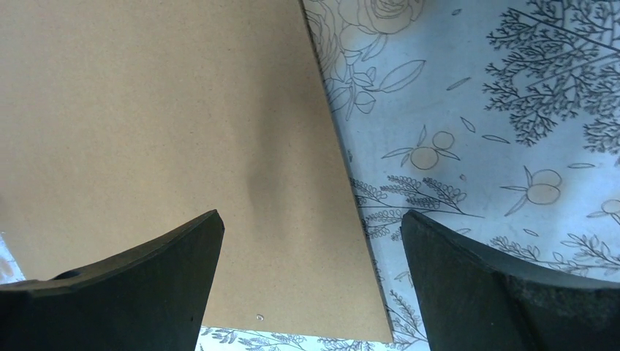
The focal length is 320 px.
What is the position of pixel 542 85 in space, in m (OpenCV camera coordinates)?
(0.083, -0.034, 0.113)

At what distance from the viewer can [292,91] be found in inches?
5.87

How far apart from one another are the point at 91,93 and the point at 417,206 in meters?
0.215

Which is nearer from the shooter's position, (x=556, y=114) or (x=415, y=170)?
(x=556, y=114)

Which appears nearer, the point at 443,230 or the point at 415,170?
the point at 443,230

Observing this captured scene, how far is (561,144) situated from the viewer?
117 millimetres

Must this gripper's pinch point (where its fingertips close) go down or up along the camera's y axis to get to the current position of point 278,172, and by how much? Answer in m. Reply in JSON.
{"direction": "up", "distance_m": 0.022}

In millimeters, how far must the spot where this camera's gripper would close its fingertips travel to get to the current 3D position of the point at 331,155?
31

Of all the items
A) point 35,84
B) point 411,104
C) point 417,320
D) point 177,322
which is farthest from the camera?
point 35,84

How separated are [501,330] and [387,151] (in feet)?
0.285

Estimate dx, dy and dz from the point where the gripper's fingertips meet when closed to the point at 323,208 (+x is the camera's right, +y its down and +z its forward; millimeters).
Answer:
(6, -3, 14)

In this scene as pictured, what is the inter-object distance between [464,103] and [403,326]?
0.120 meters

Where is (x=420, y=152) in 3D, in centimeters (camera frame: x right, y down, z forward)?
(4.7, -1.2, 13.8)

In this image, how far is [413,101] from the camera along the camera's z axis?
0.432ft

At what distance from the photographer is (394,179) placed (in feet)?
0.480

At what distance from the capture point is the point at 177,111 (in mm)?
181

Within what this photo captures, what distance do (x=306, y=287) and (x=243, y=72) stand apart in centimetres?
12.4

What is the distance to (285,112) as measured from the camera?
0.154m

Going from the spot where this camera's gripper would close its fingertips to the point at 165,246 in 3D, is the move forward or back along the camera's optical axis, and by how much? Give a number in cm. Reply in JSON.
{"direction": "back", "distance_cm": 5.2}

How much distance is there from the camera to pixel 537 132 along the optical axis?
118 millimetres

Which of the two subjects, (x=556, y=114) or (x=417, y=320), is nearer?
(x=556, y=114)

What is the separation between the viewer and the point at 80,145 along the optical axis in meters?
0.230

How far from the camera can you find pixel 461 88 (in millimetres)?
123

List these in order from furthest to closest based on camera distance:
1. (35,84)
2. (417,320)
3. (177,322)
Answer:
(35,84), (417,320), (177,322)

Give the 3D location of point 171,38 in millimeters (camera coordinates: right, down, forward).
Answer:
(-75, -75, 167)
